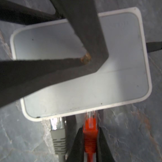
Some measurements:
The gripper is lined up with the orange plug located at (90, 121) once it moves 0.002 m right and 0.017 m up.
The side-to-side move that centers the gripper on the grey plug located at (57, 126) is 0.029 m left.
To line the gripper up with the white switch located at (121, 86), it needs to move 0.027 m right.
